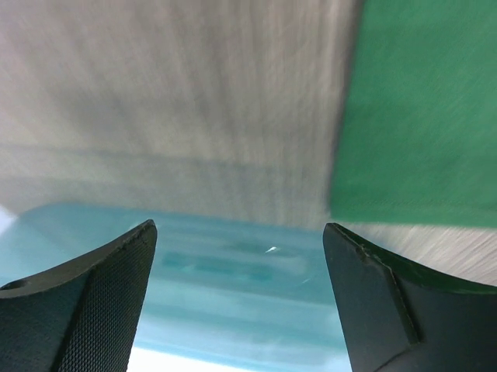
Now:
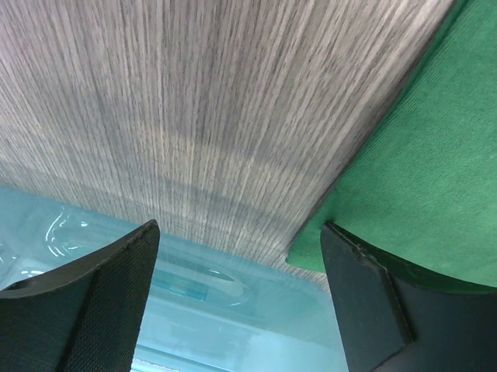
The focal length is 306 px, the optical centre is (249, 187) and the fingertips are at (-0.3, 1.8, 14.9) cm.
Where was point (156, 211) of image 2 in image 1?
[197, 197]
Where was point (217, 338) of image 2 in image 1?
[296, 323]
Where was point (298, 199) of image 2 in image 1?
[315, 146]
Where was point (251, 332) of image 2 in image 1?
[326, 311]
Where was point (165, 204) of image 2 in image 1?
[201, 187]
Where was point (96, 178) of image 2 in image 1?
[138, 176]
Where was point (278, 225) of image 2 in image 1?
[309, 181]
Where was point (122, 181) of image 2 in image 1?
[158, 173]
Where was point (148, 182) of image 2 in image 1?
[179, 167]
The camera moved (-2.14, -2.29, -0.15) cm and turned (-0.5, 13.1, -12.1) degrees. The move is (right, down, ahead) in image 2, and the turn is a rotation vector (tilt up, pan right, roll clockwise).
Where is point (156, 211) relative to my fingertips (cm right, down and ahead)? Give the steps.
In image 1: (197, 197)
Lens distortion: small
Without the rotation = (197, 197) rotated by (0.5, -13.1, 12.1) degrees = (121, 175)
Shift in y = 175 - 211 = -36 px
Pixels from centre = 175 - 187 = -12 px
Depth = (focal length * move down - pixels from centre * move ahead) / shift = (306 * (-2.29) - (-12) * (-0.15)) / (-36) = (-700.74 - 1.8) / (-36) = -702.54 / (-36) = 19.5 cm
Right of the camera = (x - centre x) * depth / focal length = (156 - 249) * 19.5 / 306 = -5.9 cm
Down from the camera = (y - centre y) * depth / focal length = (211 - 187) * 19.5 / 306 = 1.5 cm
From the fingertips = (right, down, depth) - fingertips = (-5.9, 1.5, 19.5) - (-0.3, 1.8, 14.9) = (-5.6, -0.3, 4.6) cm
Would the fingertips close on that exact spot? no
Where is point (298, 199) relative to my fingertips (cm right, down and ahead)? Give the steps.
In image 1: (315, 146)
Lens distortion: small
Without the rotation = (315, 146) rotated by (0.5, -13.1, 12.1) degrees = (252, 151)
Shift in y = 151 - 199 = -48 px
Pixels from centre = 151 - 187 = -36 px
Depth = (focal length * move down - pixels from centre * move ahead) / shift = (306 * (-2.29) - (-36) * (-0.15)) / (-48) = (-700.74 - 5.4) / (-48) = -706.14 / (-48) = 14.7 cm
Right of the camera = (x - centre x) * depth / focal length = (298 - 249) * 14.7 / 306 = 2.4 cm
Down from the camera = (y - centre y) * depth / focal length = (199 - 187) * 14.7 / 306 = 0.6 cm
From the fingertips = (right, down, depth) - fingertips = (2.4, 0.6, 14.7) - (-0.3, 1.8, 14.9) = (2.7, -1.2, -0.2) cm
Would the fingertips close on that exact spot? maybe
